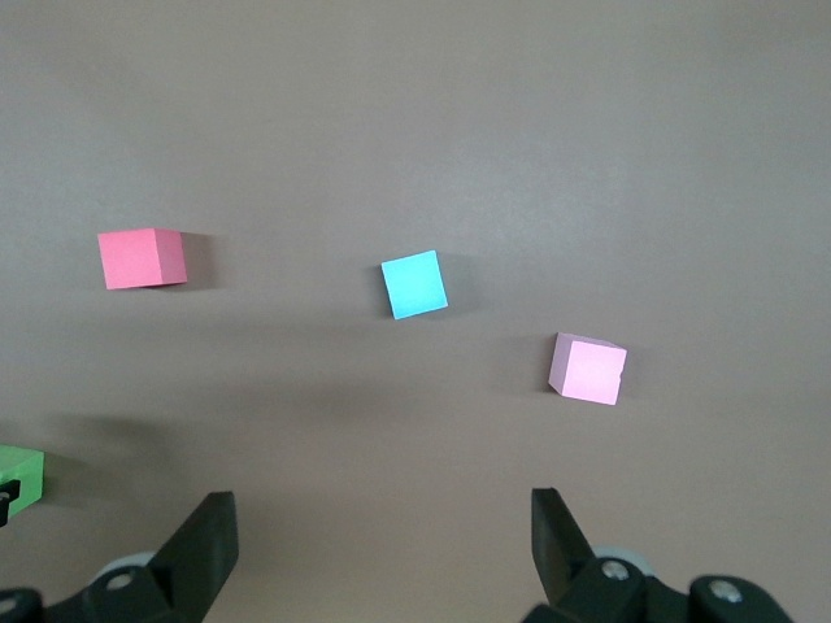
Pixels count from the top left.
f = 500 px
Query: will need to grip the red block seen at <143, 257>, how wide is it
Result: 6.0 centimeters wide.
Query: will need to grip the light blue block seen at <416, 284>, how wide is it
Result: 5.8 centimeters wide.
Query: will need to grip the pink block seen at <588, 369>, how wide is it
Result: 7.5 centimeters wide.
Query: The red block seen at <143, 257> to the green block seen at <20, 474>, how far?
Result: Best guess: 30.3 centimeters.
Query: Guess how far the green block seen at <20, 474> is from the lens.
Result: 57.0 centimeters from the camera.
